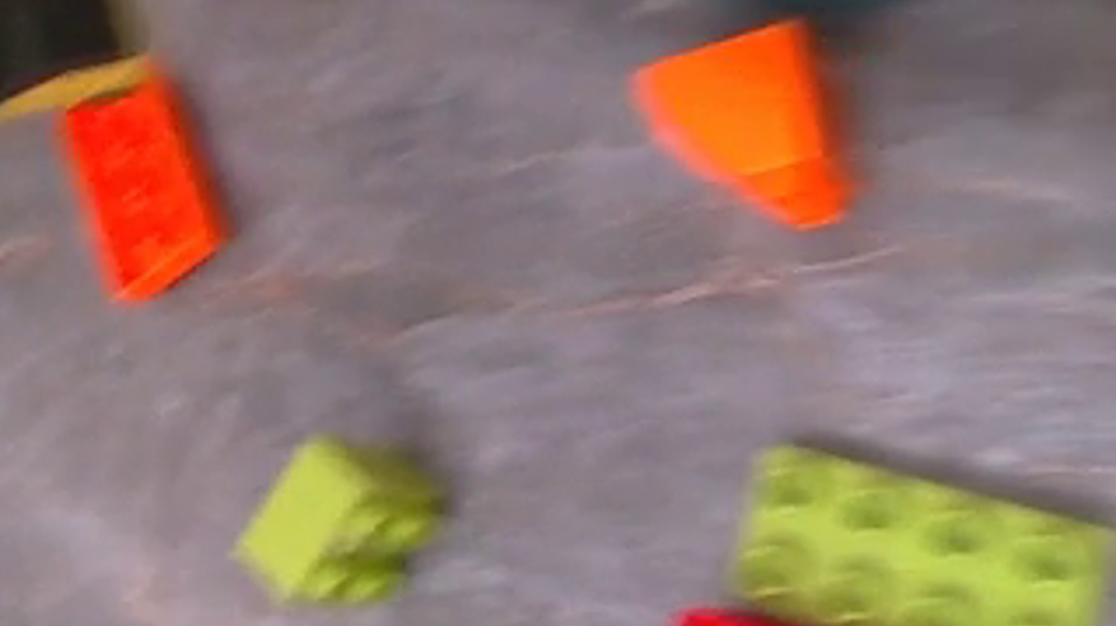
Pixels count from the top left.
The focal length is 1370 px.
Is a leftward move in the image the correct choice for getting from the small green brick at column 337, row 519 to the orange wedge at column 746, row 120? no
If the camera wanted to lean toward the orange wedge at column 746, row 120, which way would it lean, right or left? right
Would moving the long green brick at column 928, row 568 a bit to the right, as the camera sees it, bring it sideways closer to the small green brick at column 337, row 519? no
